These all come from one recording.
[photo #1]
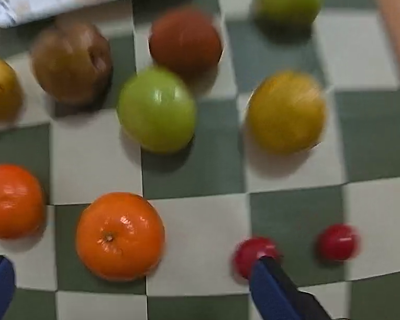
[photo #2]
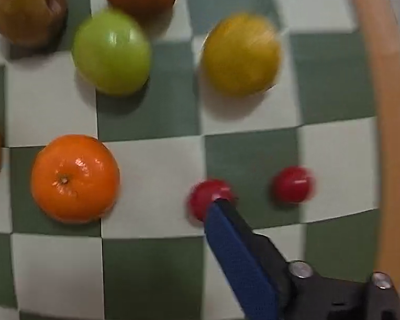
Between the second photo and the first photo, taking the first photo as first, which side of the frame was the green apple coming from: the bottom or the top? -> The bottom
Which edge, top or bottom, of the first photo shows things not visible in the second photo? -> Top
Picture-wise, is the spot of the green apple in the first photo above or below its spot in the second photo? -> Below
